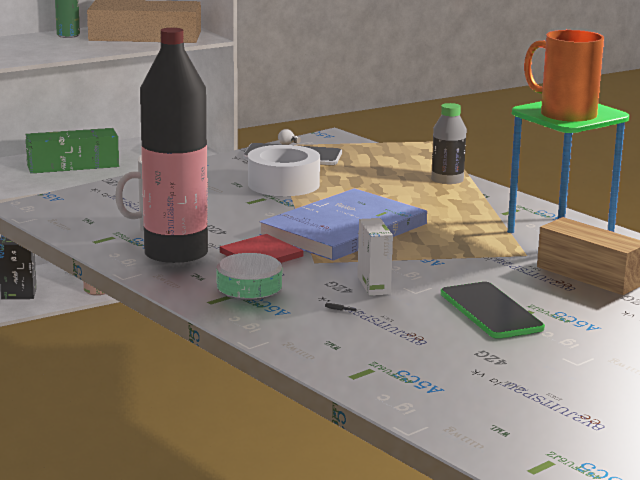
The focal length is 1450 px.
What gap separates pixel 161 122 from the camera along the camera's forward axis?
1.91 metres

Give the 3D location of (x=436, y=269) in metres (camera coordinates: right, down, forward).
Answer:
(0.158, 0.040, 1.969)

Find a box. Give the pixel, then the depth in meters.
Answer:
(375, 256), 1.860 meters

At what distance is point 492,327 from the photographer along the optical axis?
1.77 meters

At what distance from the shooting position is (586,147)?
456.9 cm

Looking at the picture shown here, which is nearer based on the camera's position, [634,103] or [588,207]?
[588,207]

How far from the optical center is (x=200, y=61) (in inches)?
136.60

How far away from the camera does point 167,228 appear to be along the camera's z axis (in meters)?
1.96

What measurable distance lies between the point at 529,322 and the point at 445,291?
13.4cm

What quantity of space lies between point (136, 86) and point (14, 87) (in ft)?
1.01

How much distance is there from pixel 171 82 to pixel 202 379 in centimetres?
120.8

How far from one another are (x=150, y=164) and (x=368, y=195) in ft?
1.28

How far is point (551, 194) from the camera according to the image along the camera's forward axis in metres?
4.14

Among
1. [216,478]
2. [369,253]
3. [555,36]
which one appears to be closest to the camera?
[369,253]

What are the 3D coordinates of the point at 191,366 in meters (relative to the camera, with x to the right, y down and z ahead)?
(-0.270, 0.266, 3.053)

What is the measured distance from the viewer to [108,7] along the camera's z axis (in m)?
3.29

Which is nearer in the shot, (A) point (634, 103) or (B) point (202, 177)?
(B) point (202, 177)

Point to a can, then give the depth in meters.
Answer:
(249,276), 1.846 meters

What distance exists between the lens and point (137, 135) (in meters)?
3.58
